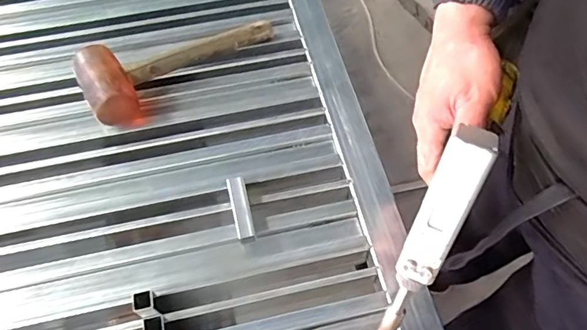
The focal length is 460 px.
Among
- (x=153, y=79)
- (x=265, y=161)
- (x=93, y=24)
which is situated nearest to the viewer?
(x=265, y=161)

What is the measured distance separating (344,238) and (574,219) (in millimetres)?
261

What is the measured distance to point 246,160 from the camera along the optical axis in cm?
62.6

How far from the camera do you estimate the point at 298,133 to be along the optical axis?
644mm

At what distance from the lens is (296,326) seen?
504 millimetres

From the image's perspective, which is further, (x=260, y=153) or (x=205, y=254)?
(x=260, y=153)

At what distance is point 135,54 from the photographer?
0.74 metres

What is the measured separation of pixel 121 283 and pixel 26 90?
1.154 ft

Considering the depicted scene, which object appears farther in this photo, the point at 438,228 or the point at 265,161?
the point at 265,161

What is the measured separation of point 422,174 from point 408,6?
6.010ft

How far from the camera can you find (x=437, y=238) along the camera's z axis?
37.0 cm

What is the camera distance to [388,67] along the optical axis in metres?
1.83

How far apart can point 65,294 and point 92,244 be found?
0.07 meters

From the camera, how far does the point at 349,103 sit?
2.232 feet

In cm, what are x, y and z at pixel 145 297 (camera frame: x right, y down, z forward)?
(-15.9, 14.2, 49.4)

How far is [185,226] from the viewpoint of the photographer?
1.951 ft

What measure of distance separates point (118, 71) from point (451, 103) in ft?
1.45

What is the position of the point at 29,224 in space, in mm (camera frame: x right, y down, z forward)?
(-328, 74, 573)

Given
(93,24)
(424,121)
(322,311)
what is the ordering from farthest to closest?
(93,24), (322,311), (424,121)

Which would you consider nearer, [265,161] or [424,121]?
[424,121]

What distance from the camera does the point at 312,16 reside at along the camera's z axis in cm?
77.9

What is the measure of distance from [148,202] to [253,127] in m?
0.17

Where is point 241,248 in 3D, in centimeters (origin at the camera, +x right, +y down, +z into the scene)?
(-6.4, 10.2, 56.0)
